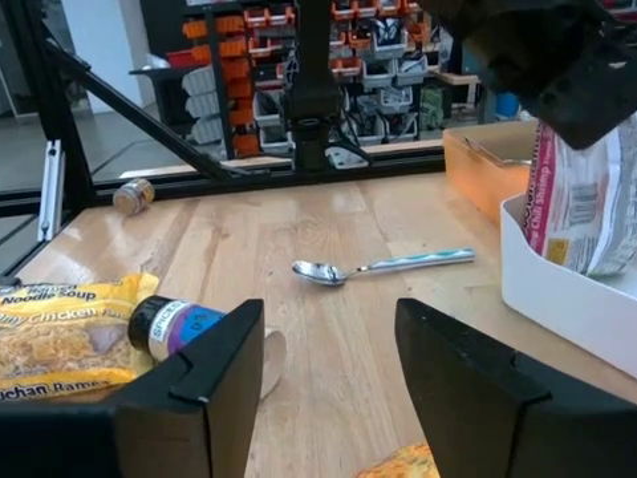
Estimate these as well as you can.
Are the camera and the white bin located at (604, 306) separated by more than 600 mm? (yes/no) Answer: No
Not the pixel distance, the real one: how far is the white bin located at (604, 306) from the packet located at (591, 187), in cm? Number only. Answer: 9.0
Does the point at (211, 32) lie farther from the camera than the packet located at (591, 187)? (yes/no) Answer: Yes
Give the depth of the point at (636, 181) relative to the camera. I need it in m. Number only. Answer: 0.325
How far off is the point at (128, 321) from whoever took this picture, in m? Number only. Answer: 0.329
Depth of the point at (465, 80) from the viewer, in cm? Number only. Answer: 209.0
